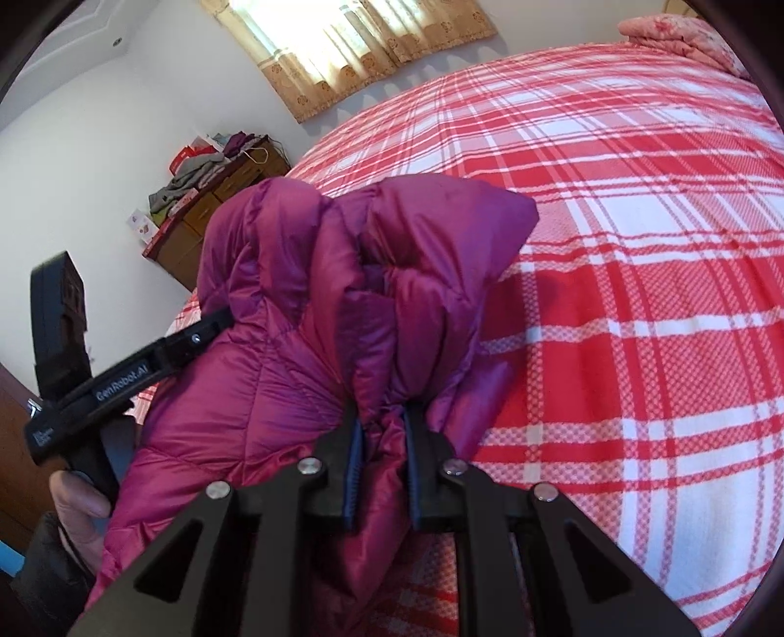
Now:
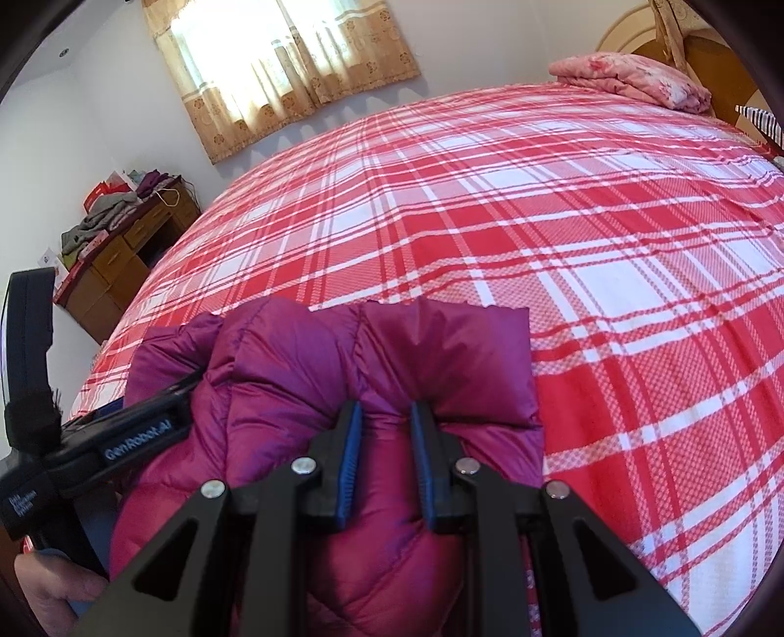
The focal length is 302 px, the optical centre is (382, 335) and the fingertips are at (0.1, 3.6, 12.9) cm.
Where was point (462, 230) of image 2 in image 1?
[511, 168]
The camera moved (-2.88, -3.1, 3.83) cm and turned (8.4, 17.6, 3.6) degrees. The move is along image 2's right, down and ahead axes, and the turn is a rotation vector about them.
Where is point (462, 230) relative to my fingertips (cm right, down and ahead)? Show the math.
In image 1: (511, 168)
Lens distortion: too large to triangulate
Depth by eye: about 20.1 cm
Right of the camera: about 5.8 cm
Down from the camera: about -7.5 cm
From the fingertips = (right, down, depth) - fingertips = (5.8, -7.5, 20.1) - (0.1, 3.6, 12.9) = (5.7, -11.1, 7.2) cm
Would closing now pinch that exact spot? no
